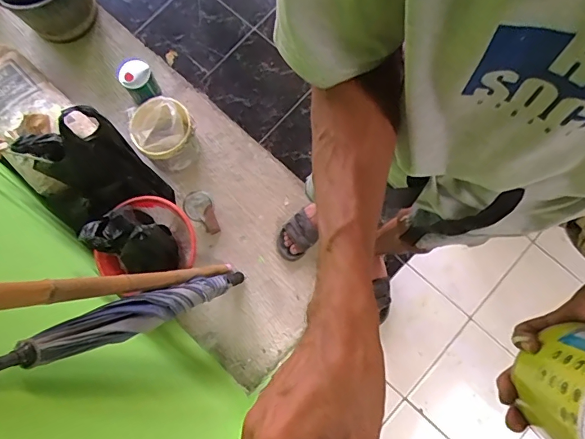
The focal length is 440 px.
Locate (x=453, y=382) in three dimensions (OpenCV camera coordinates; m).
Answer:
(0.472, 0.482, 1.352)

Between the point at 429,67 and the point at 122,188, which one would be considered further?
the point at 122,188

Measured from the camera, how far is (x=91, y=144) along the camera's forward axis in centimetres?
116.5

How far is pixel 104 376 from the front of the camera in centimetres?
63.8

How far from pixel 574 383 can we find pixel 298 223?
1072mm

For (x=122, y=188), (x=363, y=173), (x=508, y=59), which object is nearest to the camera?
(x=508, y=59)

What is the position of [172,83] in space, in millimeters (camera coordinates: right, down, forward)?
(-401, -456, 1460)

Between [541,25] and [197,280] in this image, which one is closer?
[541,25]

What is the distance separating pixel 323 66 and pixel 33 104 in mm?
1334

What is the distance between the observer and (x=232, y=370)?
133.5 cm

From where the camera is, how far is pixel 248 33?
1533 millimetres

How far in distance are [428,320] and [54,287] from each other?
1.138m

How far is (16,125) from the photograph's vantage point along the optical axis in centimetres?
130.0

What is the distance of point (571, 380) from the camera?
30.2 centimetres

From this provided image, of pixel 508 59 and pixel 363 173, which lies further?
pixel 363 173

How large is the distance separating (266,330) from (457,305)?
0.582 metres

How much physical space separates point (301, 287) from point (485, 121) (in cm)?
110.6

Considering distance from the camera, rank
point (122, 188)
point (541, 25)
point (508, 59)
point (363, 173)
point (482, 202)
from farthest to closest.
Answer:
point (122, 188) > point (482, 202) > point (363, 173) > point (508, 59) > point (541, 25)

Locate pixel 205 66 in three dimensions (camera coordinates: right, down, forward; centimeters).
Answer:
(-30.1, -52.4, 150.6)

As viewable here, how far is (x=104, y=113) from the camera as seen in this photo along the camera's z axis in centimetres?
142.7

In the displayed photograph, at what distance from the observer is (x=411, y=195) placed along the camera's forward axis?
487 mm

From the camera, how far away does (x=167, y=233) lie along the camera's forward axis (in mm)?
1010

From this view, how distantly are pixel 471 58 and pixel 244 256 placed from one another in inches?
46.93
